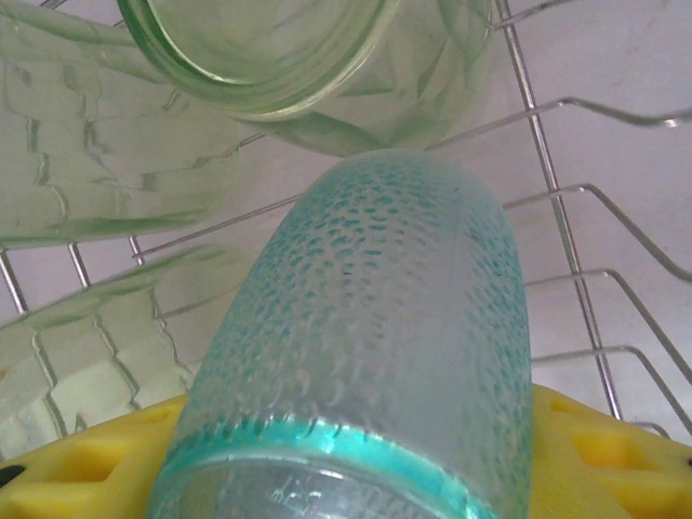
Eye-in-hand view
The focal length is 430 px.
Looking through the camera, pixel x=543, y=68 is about 0.166 metres away.
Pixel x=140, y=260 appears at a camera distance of 0.243 metres.
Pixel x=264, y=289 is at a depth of 0.071 metres.
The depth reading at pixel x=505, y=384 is 0.062 metres.
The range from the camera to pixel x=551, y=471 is 0.060 metres.
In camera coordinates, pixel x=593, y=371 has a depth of 0.182 metres.
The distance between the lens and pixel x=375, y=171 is 0.083 metres.
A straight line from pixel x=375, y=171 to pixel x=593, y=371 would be 0.156 metres long.
